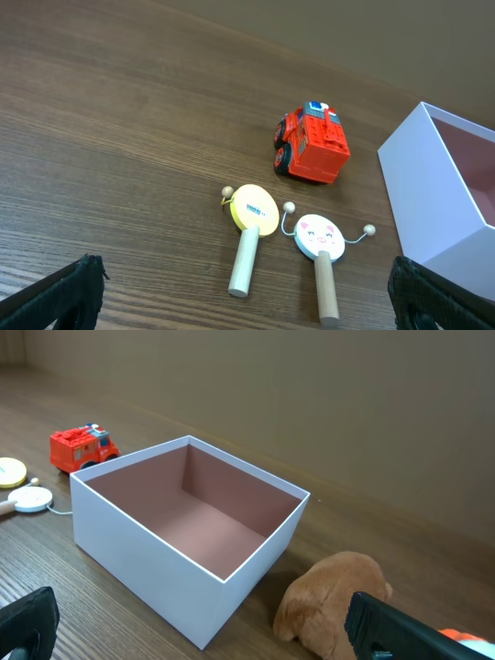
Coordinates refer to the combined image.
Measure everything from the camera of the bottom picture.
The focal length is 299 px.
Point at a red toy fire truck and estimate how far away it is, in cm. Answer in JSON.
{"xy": [84, 447], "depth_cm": 41.4}
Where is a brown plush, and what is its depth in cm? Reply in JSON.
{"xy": [335, 606], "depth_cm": 25.3}
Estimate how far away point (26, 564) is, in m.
0.306
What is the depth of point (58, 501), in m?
0.399
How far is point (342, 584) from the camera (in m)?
0.260
